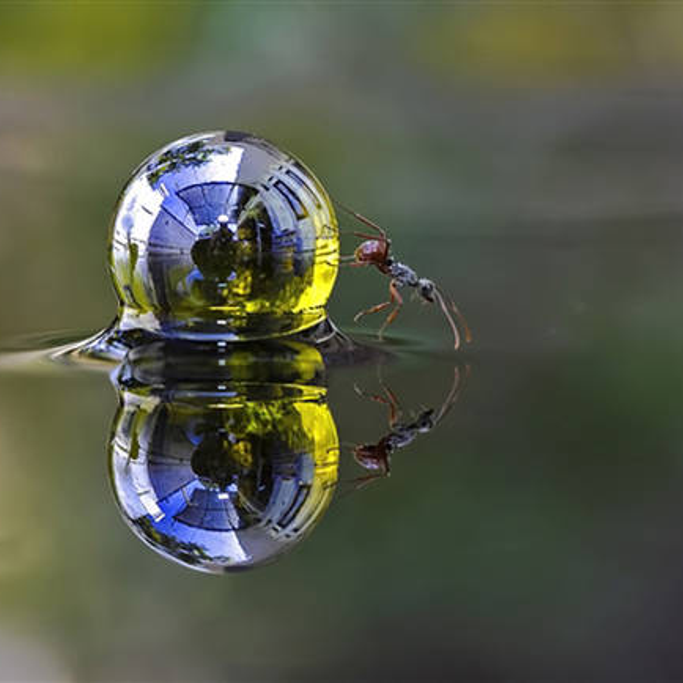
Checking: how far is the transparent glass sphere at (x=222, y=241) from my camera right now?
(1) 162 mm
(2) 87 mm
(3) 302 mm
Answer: 2
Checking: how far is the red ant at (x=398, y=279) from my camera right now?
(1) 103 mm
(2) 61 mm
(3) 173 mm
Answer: 1
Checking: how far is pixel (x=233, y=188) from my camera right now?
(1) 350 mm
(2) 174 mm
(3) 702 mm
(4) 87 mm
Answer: 4
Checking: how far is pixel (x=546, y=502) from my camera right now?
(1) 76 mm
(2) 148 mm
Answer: 1
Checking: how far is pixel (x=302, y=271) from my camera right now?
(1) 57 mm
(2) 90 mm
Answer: 2
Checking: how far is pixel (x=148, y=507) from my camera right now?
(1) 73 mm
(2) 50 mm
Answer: 1
